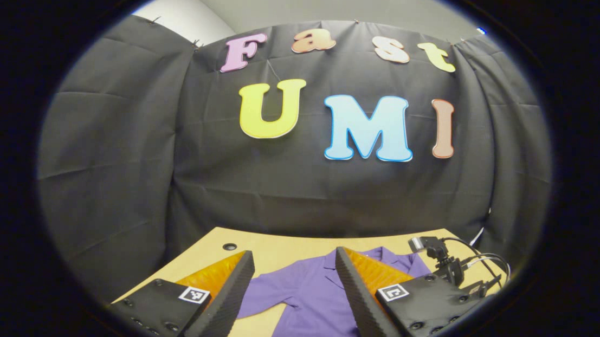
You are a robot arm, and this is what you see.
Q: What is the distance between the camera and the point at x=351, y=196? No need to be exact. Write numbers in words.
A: Seventy centimetres
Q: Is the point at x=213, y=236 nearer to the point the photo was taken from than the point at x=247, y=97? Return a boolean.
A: True
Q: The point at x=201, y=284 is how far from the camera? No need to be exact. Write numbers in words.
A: Seven centimetres
